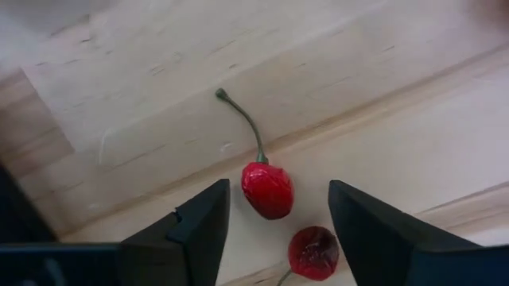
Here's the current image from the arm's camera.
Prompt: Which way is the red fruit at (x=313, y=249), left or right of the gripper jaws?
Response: right

